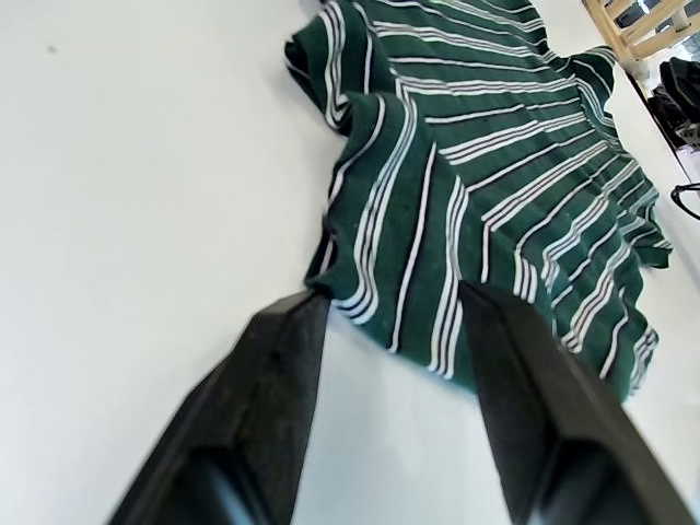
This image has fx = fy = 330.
For this image, determine the depth of point (489, 46). Measure in metres.
0.293 meters.
Distance from camera to point (487, 270): does it exceed 0.07 meters? Yes or no?
Yes.
what depth is point (358, 318) at
Measure in metres.
0.114 meters.
What's the distance from my viewpoint to point (348, 405)? Measure in metres.
0.106 meters.
Judge whether point (407, 331) lies more than 0.05 meters away from the camera. Yes or no?
Yes.
distance camera point (576, 73)
Measure in metres.
0.386 meters.
Give me the range from the camera to point (594, 265). Measure in metres.
0.242 meters.
How far is it from point (576, 73) over to point (594, 265)? Measure in metres.
0.284 meters.
